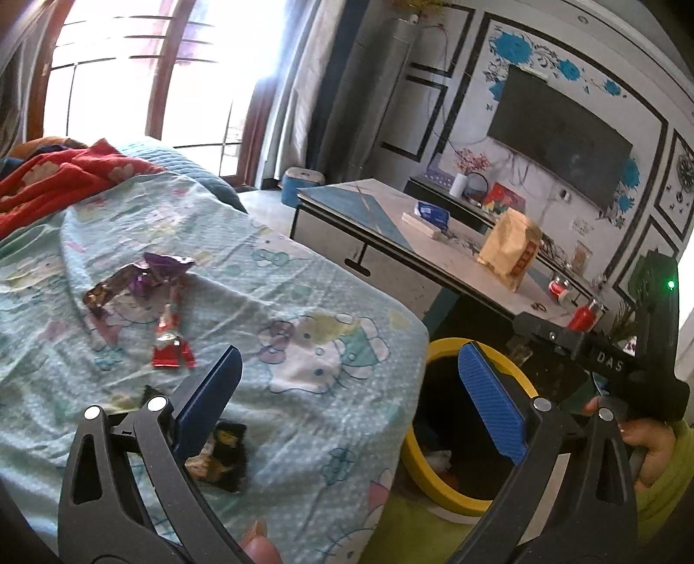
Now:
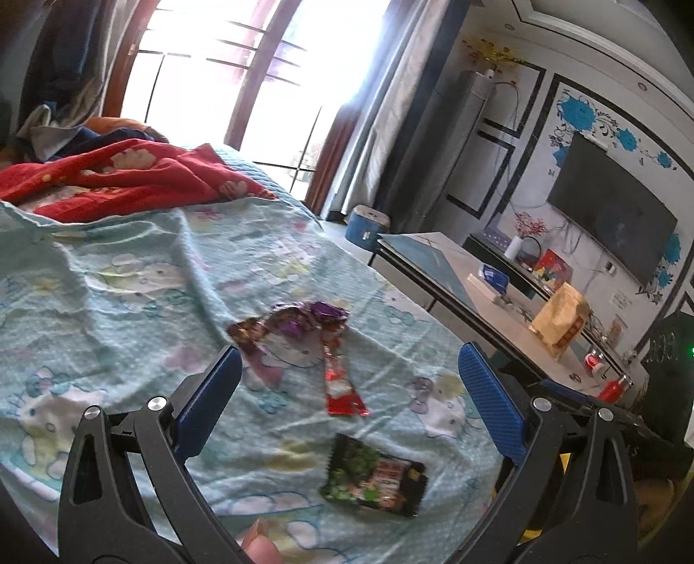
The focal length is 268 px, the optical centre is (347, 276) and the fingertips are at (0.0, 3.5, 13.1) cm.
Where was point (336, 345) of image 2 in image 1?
[175, 295]
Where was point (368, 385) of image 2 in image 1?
[207, 335]
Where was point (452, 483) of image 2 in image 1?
[305, 454]
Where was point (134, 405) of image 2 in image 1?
[17, 377]
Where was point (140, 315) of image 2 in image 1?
[28, 304]
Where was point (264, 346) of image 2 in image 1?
[113, 308]
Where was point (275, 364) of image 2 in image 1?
[116, 323]
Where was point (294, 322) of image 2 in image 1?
[137, 279]
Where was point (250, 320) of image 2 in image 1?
[98, 286]
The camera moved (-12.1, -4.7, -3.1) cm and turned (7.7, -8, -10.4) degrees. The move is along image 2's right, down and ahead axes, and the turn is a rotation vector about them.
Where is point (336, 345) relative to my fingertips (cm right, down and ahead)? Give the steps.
Same point in image 1: (175, 295)
Lens distortion: too large to triangulate
Depth ≈ 26.4 cm
Right of the camera = (x − centre x) × depth ÷ focal length = (336 − 347) × 26.4 ÷ 268 = -1.1 cm
Down from the camera = (y − centre y) × depth ÷ focal length = (345 − 276) × 26.4 ÷ 268 = 6.8 cm
Offset = (right, down, depth) − fingertips = (-1.1, 6.8, 26.4) − (0.0, 3.5, 13.1) = (-1.1, 3.3, 13.3) cm
If I closed now, would that point be between the fingertips? no
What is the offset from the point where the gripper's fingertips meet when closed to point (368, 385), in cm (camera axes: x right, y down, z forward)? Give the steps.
Same point in image 1: (207, 335)
Lens distortion: too large to triangulate
Depth ≈ 24.5 cm
Right of the camera ≈ 2.0 cm
Down from the camera ≈ 10.6 cm
Offset = (right, down, depth) − fingertips = (2.0, 10.6, 24.5) − (0.0, 3.5, 13.1) = (2.0, 7.1, 11.4) cm
If I closed now, would that point be between the fingertips? no
